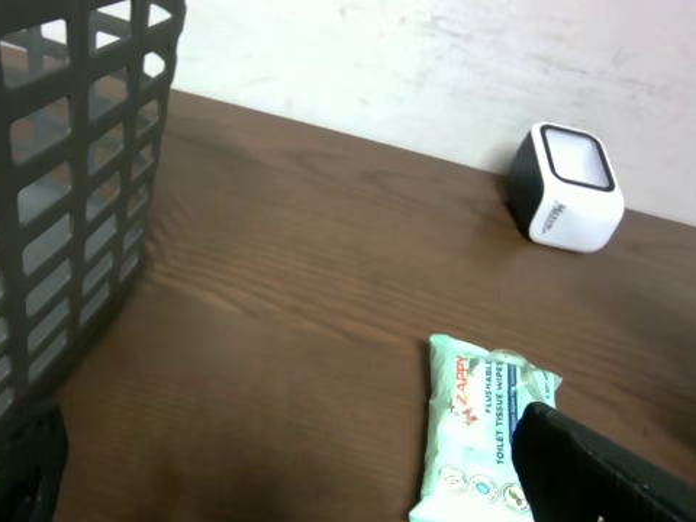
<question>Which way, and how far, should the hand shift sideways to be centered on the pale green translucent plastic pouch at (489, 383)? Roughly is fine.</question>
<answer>Just about 12 centimeters to the right.</answer>
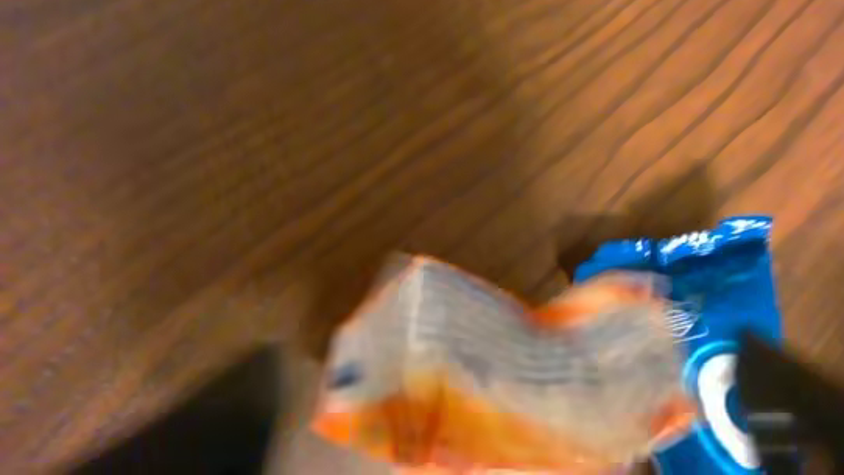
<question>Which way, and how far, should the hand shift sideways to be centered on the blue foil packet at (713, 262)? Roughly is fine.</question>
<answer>Just about 7 centimeters to the right.</answer>
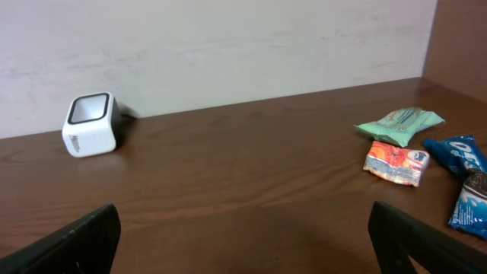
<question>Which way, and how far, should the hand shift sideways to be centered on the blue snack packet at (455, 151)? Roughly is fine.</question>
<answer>Just about 29 centimeters to the right.</answer>
